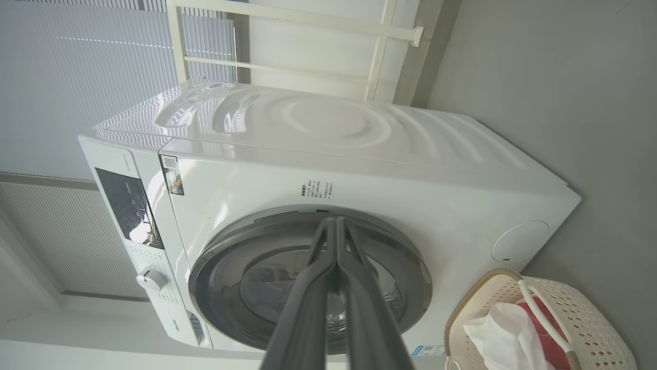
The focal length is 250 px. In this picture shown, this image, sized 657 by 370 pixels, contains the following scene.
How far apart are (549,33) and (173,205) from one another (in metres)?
0.83

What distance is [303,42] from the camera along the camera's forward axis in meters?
1.11

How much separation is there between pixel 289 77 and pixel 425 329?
1.14m

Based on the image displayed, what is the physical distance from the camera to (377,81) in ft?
3.85

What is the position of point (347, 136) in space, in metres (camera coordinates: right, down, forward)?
(0.038, -0.139, 0.510)

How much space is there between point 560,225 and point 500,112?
346 mm

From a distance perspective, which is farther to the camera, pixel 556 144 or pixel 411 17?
pixel 411 17

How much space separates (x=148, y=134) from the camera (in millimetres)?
395

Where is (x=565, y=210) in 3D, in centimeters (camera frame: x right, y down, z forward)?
(42.0, 0.9, 43.1)

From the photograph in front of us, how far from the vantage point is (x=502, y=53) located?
0.67 meters

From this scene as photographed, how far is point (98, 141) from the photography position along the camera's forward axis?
35.9 cm

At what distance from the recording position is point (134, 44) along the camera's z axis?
3.502 feet

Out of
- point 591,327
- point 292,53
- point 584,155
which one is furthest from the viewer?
point 292,53

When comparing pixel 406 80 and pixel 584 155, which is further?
pixel 406 80

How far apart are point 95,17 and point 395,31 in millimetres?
1284

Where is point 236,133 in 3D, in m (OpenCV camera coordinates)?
(-0.164, -0.128, 0.448)

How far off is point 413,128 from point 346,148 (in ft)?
0.88

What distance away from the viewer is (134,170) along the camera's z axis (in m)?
0.37

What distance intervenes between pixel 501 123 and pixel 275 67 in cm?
95.1

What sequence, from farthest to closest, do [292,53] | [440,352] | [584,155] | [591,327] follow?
[292,53], [440,352], [584,155], [591,327]

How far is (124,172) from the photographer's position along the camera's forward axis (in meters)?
0.37

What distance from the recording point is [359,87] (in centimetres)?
124.4
